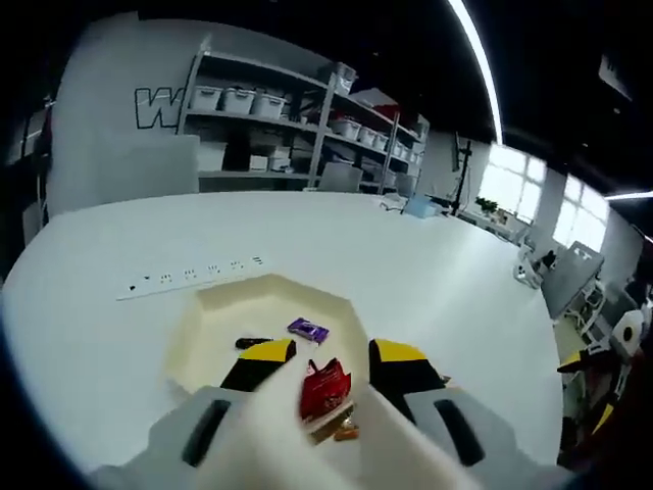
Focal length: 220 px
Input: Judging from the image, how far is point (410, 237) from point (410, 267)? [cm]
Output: I'd say 25.7 centimetres.
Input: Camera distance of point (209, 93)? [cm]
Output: It's 125.0 centimetres away.
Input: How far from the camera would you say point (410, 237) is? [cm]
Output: Close to 69.7 centimetres.
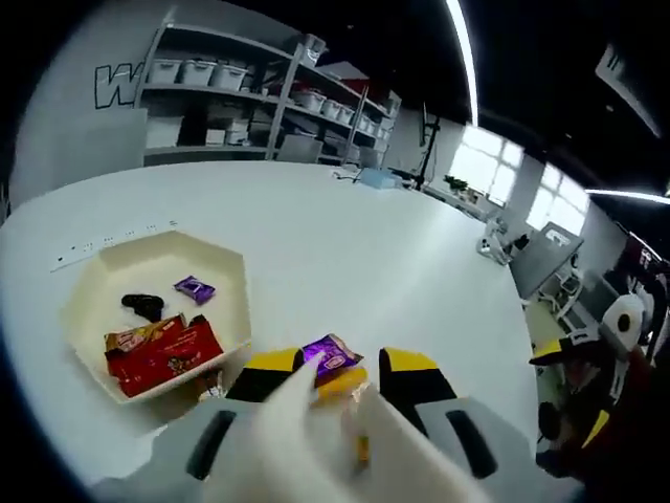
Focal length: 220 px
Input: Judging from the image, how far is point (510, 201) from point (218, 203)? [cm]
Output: I'd say 557.6 centimetres.
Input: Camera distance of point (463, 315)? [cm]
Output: It's 28.8 centimetres away.
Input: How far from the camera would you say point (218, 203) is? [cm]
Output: Close to 40.8 centimetres.
